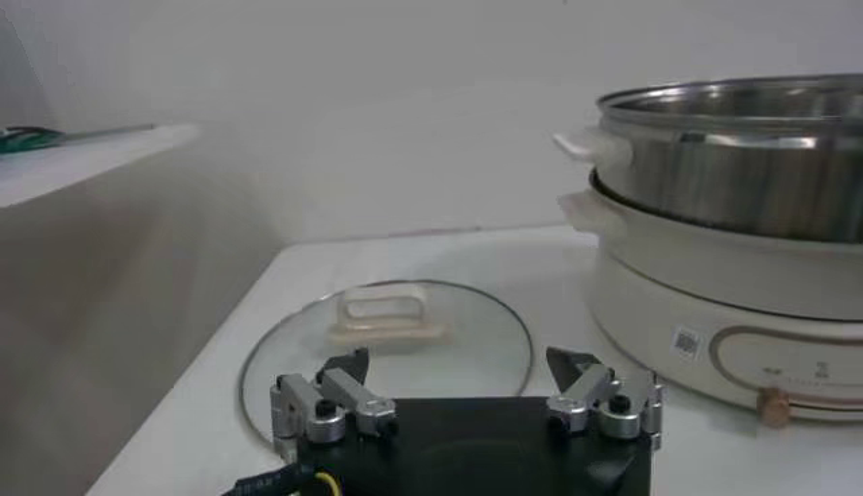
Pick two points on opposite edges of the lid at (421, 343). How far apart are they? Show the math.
Actual size ≈ 28.8 cm
Edges: (241, 377), (523, 324)
Size in pixels = √((523 - 241)² + (377 - 324)²) = 287 px
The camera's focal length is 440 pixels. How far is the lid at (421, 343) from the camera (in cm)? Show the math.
Depth = focal length × actual size / size in pixels = 440 × 28.8 / 287 = 44.2 cm
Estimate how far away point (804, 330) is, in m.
0.291
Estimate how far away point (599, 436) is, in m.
0.151
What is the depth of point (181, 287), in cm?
76.1
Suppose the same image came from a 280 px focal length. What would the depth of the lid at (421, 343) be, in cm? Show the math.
Depth = focal length × actual size / size in pixels = 280 × 28.8 / 287 = 28.1 cm
